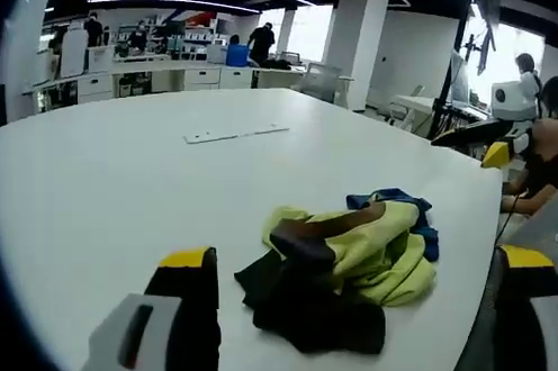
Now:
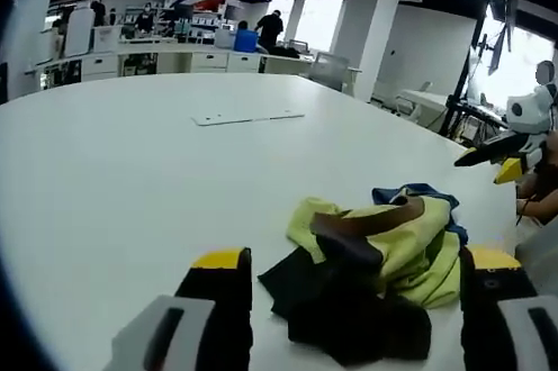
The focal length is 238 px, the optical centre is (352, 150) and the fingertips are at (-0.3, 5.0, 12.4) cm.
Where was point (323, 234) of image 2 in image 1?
[281, 237]
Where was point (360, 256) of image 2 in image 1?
[310, 257]
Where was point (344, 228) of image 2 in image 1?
[305, 232]
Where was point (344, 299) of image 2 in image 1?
[301, 294]
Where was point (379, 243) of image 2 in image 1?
[336, 245]
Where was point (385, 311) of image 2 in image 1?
[339, 309]
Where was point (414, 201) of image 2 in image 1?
[375, 206]
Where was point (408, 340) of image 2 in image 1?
[364, 335]
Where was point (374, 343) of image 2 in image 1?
[330, 337]
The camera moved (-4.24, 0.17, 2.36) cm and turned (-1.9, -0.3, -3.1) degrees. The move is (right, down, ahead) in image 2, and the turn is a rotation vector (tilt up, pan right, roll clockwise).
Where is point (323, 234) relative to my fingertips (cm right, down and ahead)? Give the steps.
Same point in image 1: (281, 237)
Lens distortion: too large to triangulate
Depth by eye: about 16.3 cm
Right of the camera: about -2.1 cm
Down from the camera: about 6.0 cm
From the fingertips = (right, down, depth) - fingertips = (-2.1, 6.0, 16.3) - (-0.3, 5.0, 12.4) = (-1.8, 1.0, 3.9) cm
Between the fingers? no
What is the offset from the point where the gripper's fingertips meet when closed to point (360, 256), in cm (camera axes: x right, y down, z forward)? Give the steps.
Same point in image 1: (310, 257)
Lens distortion: too large to triangulate
Depth by eye: about 15.3 cm
Right of the camera: about 0.5 cm
Down from the camera: about 7.4 cm
From the fingertips = (right, down, depth) - fingertips = (0.5, 7.4, 15.3) - (-0.3, 5.0, 12.4) = (0.8, 2.4, 2.9) cm
Between the fingers? no
